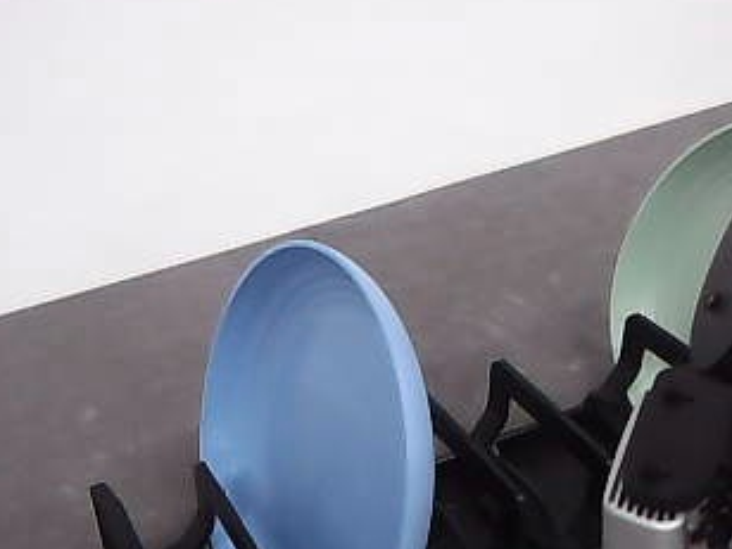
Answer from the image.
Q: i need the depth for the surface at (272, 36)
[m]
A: about 0.810 m
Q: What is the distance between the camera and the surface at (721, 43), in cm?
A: about 102.5 cm
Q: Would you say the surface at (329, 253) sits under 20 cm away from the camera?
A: no
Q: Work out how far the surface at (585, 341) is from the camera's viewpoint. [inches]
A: about 28.8 in
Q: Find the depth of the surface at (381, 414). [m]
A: about 0.453 m
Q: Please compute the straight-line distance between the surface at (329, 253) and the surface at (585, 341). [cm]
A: about 32.0 cm
